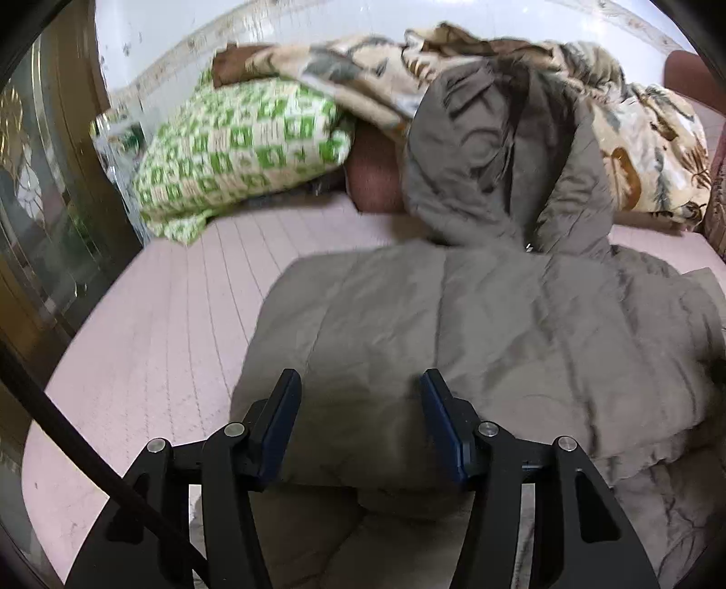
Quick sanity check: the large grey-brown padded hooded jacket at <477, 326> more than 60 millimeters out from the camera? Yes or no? yes
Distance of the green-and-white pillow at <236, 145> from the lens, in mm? around 338 millimeters
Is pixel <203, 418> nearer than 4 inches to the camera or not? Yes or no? no
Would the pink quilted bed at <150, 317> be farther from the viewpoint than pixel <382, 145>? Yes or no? no
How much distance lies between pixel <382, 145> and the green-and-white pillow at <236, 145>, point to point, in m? around 0.225 meters
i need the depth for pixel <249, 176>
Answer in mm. around 376 millimeters
